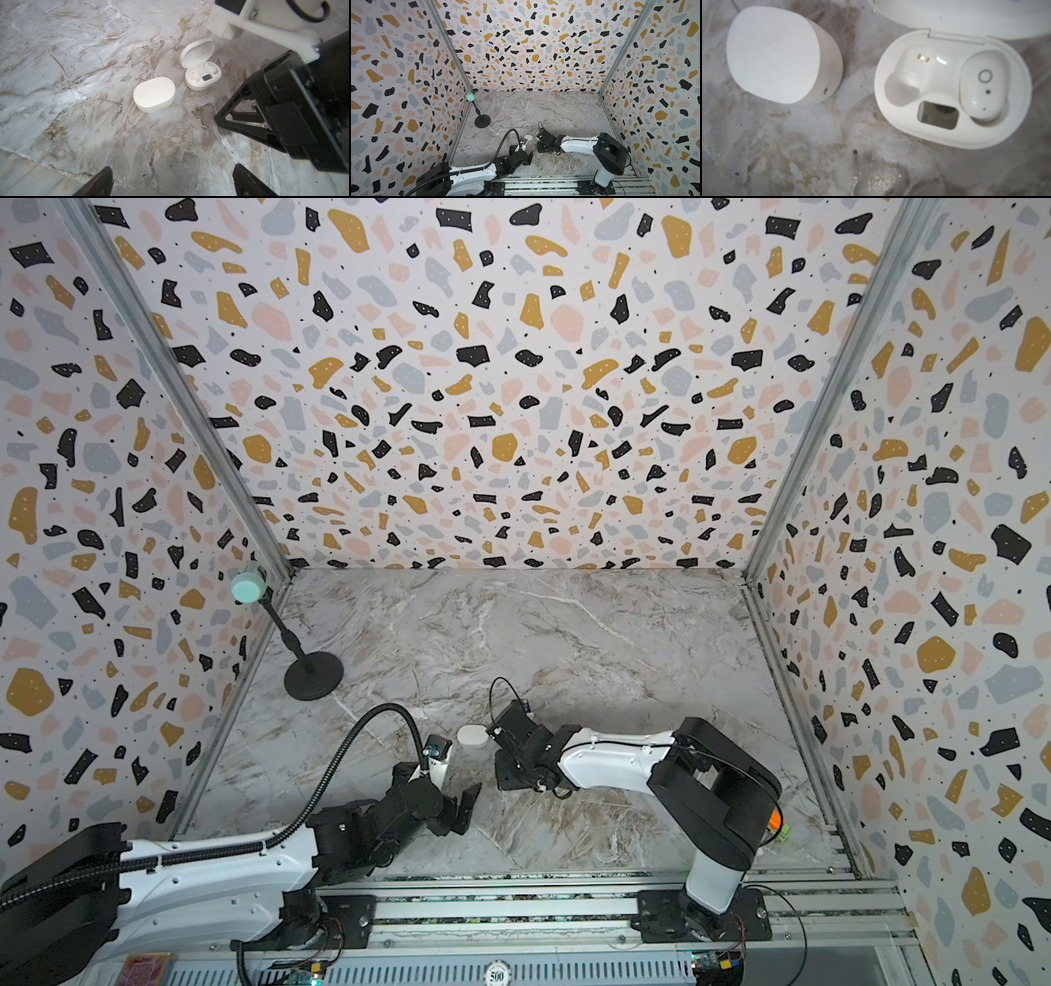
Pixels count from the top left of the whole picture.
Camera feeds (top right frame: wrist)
Question: width of the closed case at pixel [778, 56] (centimetres)? Format: JSON
Answer: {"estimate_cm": 4.1}

Question: Need the closed case at pixel [778, 56]'s length. Answer in centimetres. Format: JSON
Answer: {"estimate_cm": 6.1}

Question: So how far is the open case at pixel [950, 134] from the closed case at pixel [778, 56] (centimetres)? Format: JSON
Answer: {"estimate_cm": 8.4}

